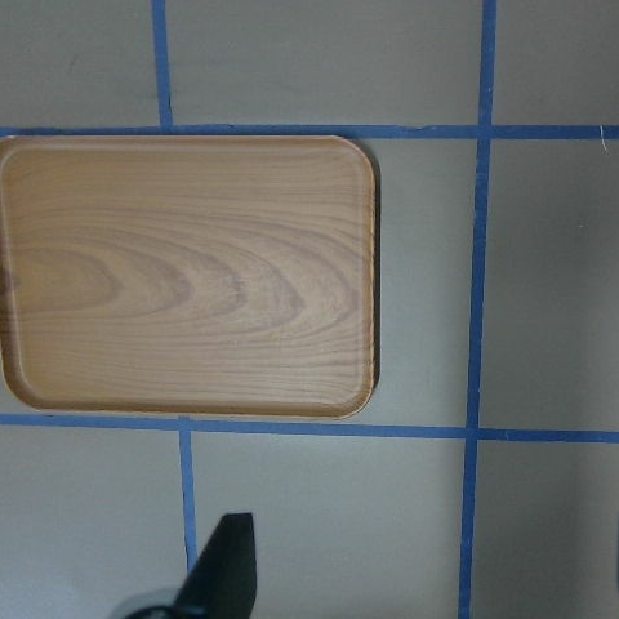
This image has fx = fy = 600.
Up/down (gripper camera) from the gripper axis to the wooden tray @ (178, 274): up
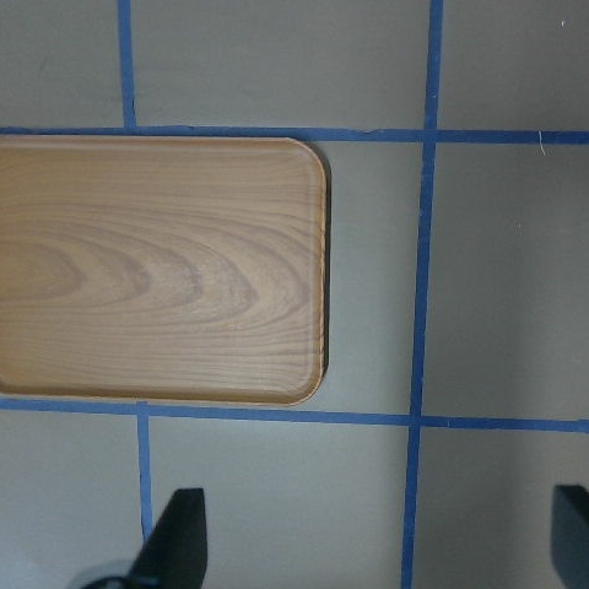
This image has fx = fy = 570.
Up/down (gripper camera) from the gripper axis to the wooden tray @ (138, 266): up
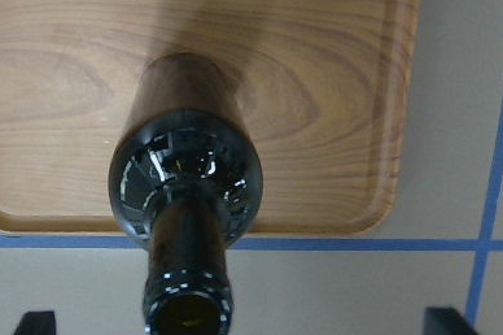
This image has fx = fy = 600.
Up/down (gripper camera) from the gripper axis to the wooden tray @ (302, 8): up
